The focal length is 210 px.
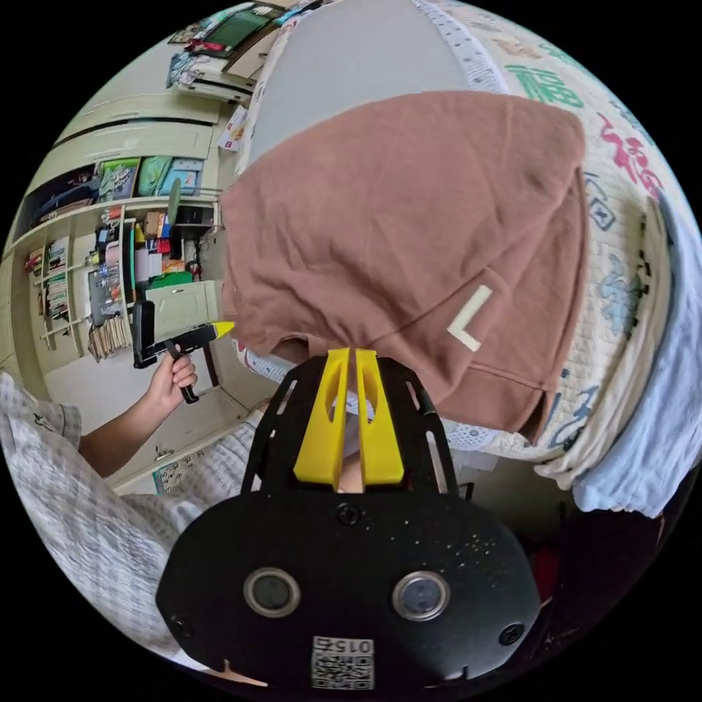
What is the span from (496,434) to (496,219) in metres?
0.230

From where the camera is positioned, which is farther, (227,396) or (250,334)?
(227,396)

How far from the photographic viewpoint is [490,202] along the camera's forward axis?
12.5 centimetres

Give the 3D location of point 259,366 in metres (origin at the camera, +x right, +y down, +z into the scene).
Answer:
(-0.213, 0.023, 0.446)

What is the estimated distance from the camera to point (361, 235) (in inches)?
7.39

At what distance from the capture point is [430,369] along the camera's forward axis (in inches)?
7.49

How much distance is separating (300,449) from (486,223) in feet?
0.680

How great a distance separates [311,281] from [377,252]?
105mm

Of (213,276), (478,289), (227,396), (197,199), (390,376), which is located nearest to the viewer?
(390,376)

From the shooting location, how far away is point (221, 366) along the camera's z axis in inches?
85.49

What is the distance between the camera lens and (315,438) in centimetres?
7.0

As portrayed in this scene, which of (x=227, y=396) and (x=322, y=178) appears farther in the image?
(x=227, y=396)

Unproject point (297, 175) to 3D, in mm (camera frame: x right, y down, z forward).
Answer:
(-72, -236, 203)

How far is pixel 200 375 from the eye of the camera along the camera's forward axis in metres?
2.249

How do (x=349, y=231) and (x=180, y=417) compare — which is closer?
(x=349, y=231)

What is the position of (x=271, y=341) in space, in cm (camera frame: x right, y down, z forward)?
(-14.8, -2.7, 36.1)

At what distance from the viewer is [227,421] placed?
5.978 ft

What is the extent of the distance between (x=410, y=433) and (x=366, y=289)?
0.174 m

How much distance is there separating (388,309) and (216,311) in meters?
2.110

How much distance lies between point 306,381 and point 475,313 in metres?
0.148

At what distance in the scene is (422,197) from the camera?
0.493 ft

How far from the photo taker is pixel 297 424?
7.5 centimetres

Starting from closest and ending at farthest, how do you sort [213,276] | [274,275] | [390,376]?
[390,376] < [274,275] < [213,276]
